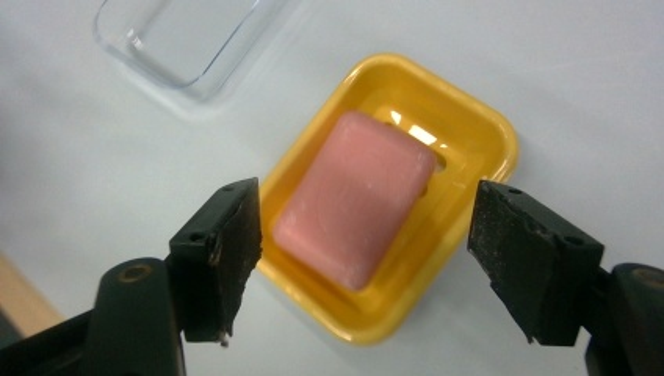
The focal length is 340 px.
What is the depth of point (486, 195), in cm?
9.4
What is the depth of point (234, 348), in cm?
19.6
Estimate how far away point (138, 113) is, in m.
0.235
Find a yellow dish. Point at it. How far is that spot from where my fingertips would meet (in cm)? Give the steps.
Where the fingertips would meet: at (358, 207), depth ≈ 11.2 cm
Yellow dish: at (476, 149), depth ≈ 17.6 cm
Forward = object depth - fingertip depth = 17.6 - 11.2 = 6.4 cm
Right of the fingertips ≈ 6.6 cm
Down from the fingertips ≈ -2.6 cm
Total distance = √(forward² + right² + down²) = √(6.4² + 6.6² + (-2.6)²) = 9.6 cm
